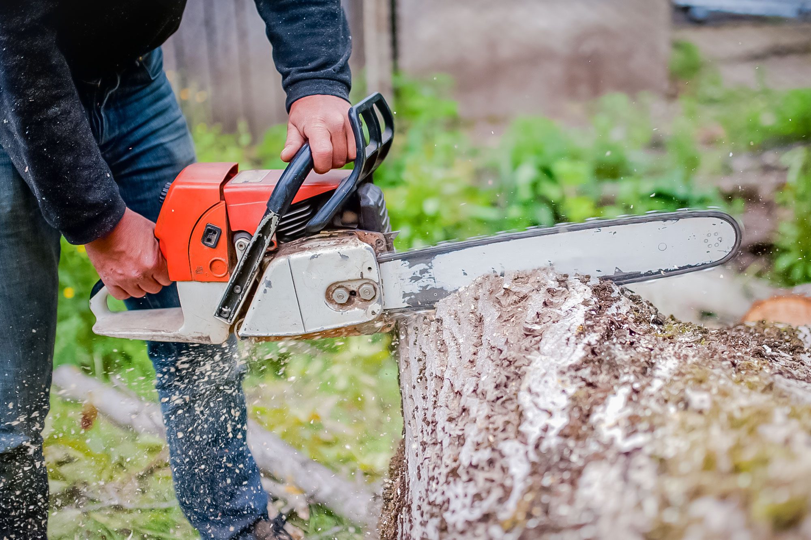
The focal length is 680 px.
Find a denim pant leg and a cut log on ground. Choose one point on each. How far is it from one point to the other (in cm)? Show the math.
Denim pant leg: pixel (182, 366), depth: about 104.3 cm
Cut log on ground: pixel (258, 443), depth: about 121.9 cm
Offset in the image plane: about 18.0 cm
Depth offset = 121.9 - 104.3 = 17.6 cm
Total distance = sqrt(offset in the image plane^2 + depth offset^2) = sqrt(18.0^2 + 17.6^2) = 25.2 cm
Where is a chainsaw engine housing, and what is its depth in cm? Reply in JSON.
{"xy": [239, 213], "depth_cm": 86.9}
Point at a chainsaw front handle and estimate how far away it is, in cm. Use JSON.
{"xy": [292, 186], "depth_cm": 83.1}
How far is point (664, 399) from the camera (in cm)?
61.1
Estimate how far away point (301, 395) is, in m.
1.367
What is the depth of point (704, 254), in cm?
85.2
